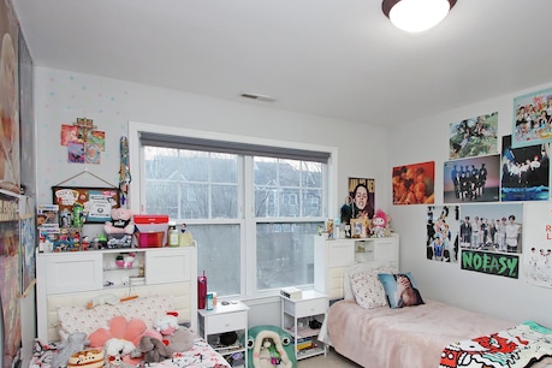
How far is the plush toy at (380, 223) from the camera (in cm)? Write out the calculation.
Edge pixels: (380, 209), (380, 237)
True size ~ 33.1 cm
Apparent size = 237 - 209 = 28 px
Focal length ~ 350 px
Distance = focal length * true size / apparent size = 350 * 33.1 / 28 = 413.8 cm
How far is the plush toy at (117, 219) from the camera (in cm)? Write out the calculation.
Edge pixels: (103, 226), (135, 226)
True size ~ 24.3 cm
Apparent size = 135 - 103 = 32 px
Distance = focal length * true size / apparent size = 350 * 24.3 / 32 = 265.8 cm
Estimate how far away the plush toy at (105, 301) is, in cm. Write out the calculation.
Edge pixels: (85, 304), (120, 298)
True size ~ 25.3 cm
Apparent size = sqrt((120 - 85)**2 + (304 - 298)**2) = 36 px
Distance = focal length * true size / apparent size = 350 * 25.3 / 36 = 246.0 cm
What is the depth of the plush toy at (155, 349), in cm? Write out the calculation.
Edge pixels: (138, 349), (170, 349)
True size ~ 19.8 cm
Apparent size = 170 - 138 = 32 px
Distance = focal length * true size / apparent size = 350 * 19.8 / 32 = 216.6 cm
